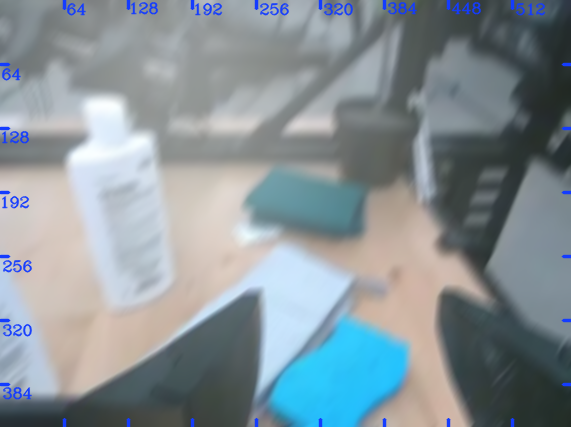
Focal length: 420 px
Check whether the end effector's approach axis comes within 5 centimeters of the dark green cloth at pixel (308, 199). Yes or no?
no

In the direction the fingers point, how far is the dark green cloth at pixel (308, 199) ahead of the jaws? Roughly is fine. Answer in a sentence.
Projected onto the approach axis, the distance from the fingertips to the dark green cloth at pixel (308, 199) comes to 38 centimeters.

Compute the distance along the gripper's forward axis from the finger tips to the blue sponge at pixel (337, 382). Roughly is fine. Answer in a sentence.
For the fingertips to be even with the blue sponge at pixel (337, 382), the arm must advance 16 centimeters.

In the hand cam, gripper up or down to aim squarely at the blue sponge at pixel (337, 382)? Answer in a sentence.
To point right at the blue sponge at pixel (337, 382), the image-frame shift for the gripper is down.

